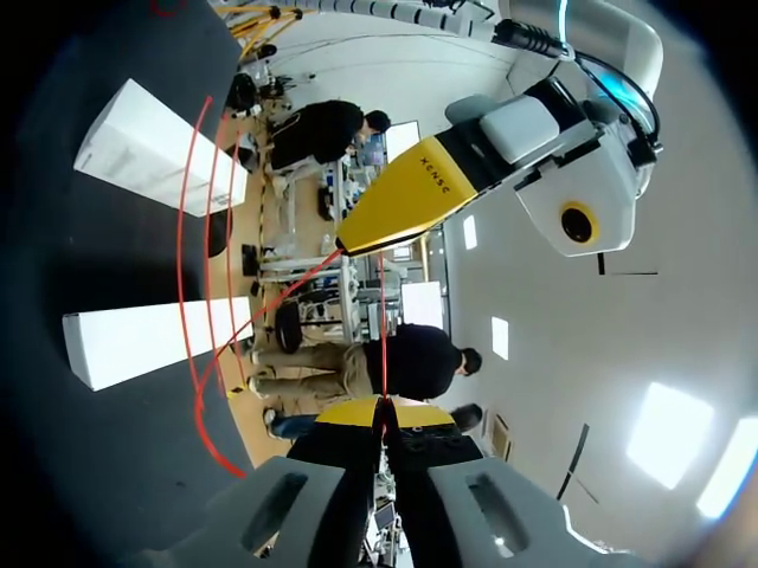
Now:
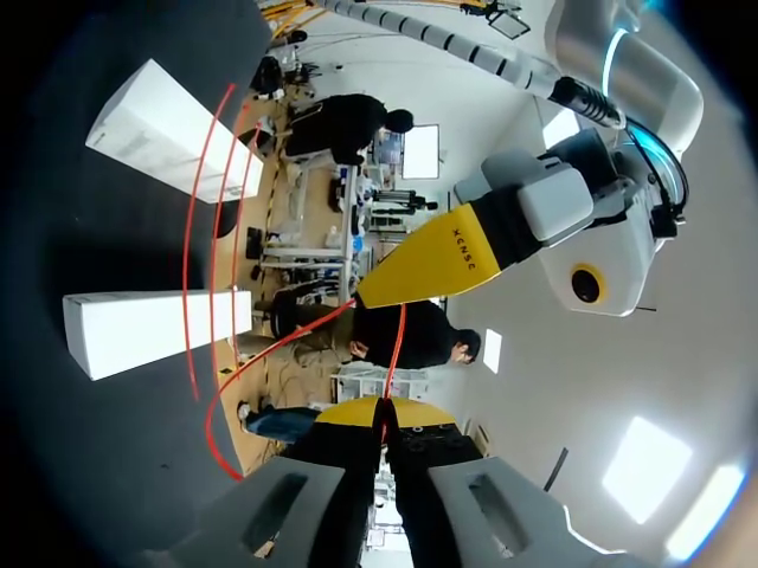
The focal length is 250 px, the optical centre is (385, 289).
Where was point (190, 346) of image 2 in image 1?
[191, 353]
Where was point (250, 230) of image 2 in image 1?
[244, 247]
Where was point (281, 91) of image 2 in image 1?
[258, 107]
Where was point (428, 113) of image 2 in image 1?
[403, 110]
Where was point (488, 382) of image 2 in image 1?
[500, 370]
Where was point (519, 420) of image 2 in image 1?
[536, 403]
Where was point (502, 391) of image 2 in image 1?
[516, 374]
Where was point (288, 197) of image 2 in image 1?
[278, 210]
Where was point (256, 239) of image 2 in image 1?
[251, 255]
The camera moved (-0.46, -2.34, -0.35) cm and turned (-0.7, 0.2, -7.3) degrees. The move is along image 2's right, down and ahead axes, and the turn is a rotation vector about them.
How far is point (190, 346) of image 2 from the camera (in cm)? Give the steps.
In image 1: (191, 353)
Lens distortion: too large to triangulate
Depth ≈ 21.3 cm
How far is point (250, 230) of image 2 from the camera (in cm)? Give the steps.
In image 1: (244, 247)
Lens distortion: too large to triangulate
Depth ≈ 163.8 cm
